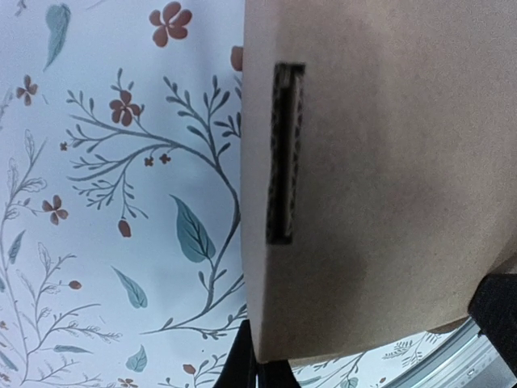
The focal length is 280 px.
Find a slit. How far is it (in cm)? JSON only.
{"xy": [284, 154], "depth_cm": 4.2}
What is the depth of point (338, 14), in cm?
3.6
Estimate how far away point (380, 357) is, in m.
0.16
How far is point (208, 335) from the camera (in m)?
0.13
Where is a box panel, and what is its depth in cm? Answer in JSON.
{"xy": [380, 203], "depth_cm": 4.7}
